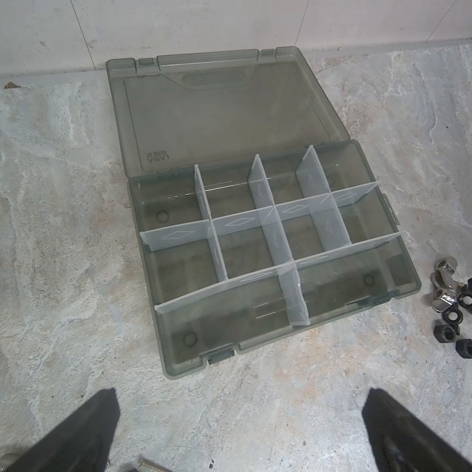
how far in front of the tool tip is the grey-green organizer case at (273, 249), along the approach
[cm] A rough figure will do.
Close to 23 centimetres.
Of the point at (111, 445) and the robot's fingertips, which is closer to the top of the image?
The robot's fingertips are closer to the top edge than the point at (111, 445).
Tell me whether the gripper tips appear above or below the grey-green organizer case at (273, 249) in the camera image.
The gripper tips appear below the grey-green organizer case at (273, 249) in the camera image.
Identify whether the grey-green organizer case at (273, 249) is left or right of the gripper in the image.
Right for the grey-green organizer case at (273, 249).
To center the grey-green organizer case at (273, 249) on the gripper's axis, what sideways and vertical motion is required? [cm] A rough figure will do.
It's 4 centimetres to the right and 6 centimetres down in the gripper's frame.
